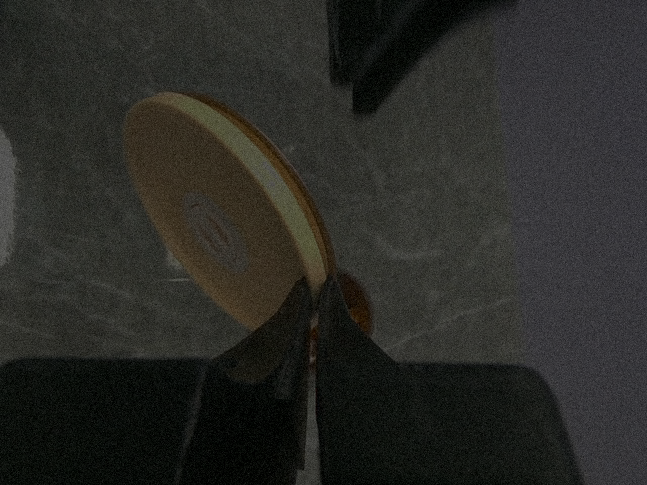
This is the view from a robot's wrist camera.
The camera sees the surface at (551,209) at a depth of 63.4 centimetres.
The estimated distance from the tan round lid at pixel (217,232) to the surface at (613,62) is 65.9 centimetres.
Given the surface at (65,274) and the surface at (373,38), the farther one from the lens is the surface at (65,274).
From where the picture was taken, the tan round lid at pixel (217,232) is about 17.2 centimetres away.
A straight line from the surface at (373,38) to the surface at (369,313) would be 30.4 centimetres long.
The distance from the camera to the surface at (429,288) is 56.9 centimetres.
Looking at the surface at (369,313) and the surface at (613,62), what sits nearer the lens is the surface at (369,313).
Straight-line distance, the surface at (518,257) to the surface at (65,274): 64.6 centimetres.
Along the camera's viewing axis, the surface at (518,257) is 67.8 centimetres out.
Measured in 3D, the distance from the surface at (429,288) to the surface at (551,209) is 25.2 centimetres.
